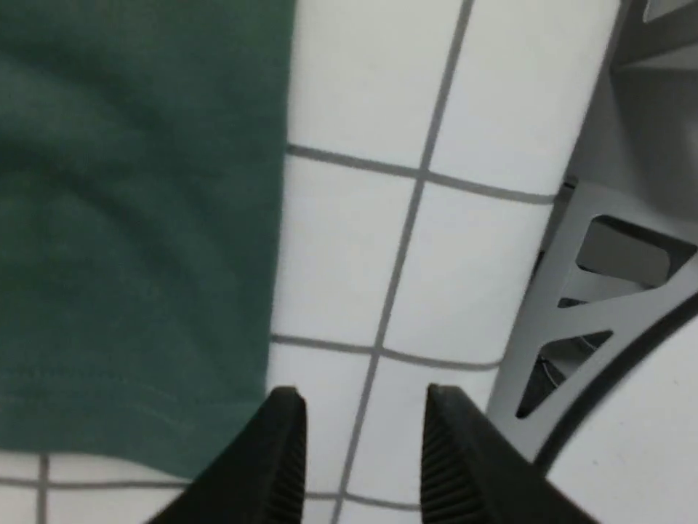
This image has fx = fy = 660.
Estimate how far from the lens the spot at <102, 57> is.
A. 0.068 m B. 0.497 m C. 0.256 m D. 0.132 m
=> D
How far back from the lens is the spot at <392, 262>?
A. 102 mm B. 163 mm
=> B
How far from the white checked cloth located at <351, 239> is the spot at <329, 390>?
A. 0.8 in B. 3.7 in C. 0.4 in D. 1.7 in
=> D
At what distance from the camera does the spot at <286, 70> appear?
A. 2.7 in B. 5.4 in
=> B
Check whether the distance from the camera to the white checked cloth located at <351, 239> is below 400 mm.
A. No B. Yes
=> B
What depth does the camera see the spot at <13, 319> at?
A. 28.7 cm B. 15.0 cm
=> B
